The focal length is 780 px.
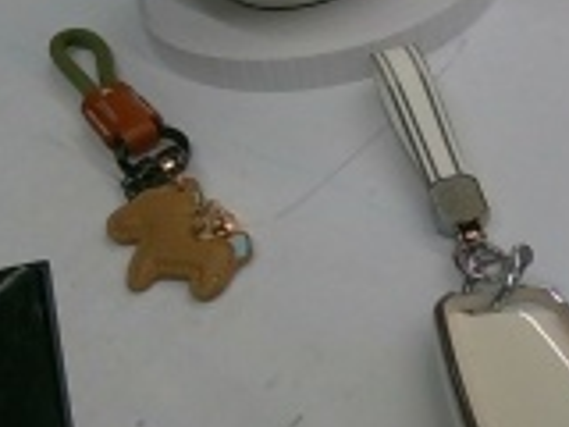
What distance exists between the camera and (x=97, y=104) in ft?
1.019

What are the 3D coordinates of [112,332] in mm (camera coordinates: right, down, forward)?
(-53, 37, 242)

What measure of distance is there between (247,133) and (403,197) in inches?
2.89

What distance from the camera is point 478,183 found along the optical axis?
240 millimetres

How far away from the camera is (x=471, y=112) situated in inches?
11.02

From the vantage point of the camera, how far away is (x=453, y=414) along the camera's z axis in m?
0.186

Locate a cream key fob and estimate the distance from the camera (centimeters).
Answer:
(549, 421), 17.2 centimeters

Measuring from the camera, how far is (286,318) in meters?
0.230

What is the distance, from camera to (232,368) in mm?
222

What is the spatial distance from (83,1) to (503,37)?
0.216m

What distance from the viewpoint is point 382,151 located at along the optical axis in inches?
10.84

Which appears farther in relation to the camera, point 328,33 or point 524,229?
point 328,33

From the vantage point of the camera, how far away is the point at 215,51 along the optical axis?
0.321m

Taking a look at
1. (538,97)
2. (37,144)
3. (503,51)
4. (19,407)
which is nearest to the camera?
(19,407)

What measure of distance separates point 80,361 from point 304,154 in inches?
4.18

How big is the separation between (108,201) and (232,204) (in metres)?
0.049

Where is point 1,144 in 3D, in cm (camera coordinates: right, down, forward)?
(-11.5, -2.8, 33.0)
